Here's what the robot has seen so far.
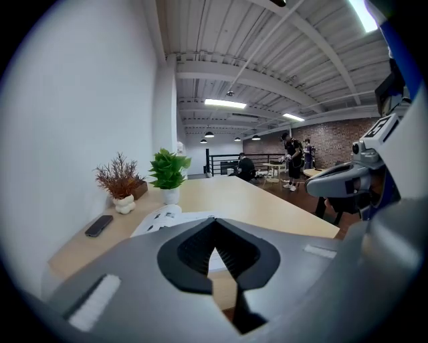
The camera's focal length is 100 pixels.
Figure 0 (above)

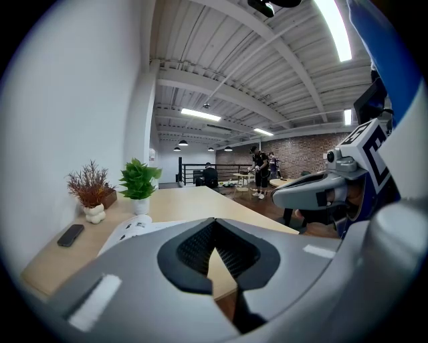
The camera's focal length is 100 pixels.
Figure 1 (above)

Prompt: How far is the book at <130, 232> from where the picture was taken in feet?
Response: 0.8 feet

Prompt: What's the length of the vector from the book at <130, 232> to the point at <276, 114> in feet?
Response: 13.5 feet

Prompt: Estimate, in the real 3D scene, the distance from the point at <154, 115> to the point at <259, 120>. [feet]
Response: 13.2 feet

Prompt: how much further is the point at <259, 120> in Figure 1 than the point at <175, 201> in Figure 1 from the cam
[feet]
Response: 10.1 feet

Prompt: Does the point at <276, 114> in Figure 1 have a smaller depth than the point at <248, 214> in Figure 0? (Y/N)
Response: N

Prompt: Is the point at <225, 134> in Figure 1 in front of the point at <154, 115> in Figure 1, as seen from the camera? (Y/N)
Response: N

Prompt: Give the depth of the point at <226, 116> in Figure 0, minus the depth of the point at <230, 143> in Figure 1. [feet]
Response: -3.9 feet

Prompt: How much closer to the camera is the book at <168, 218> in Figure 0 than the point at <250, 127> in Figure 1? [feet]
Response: 14.2 feet

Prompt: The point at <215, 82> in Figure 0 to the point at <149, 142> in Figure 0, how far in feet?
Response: 7.7 feet

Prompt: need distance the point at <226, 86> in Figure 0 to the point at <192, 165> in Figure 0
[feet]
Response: 11.8 feet

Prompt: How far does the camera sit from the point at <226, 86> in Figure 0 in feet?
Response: 7.6 feet

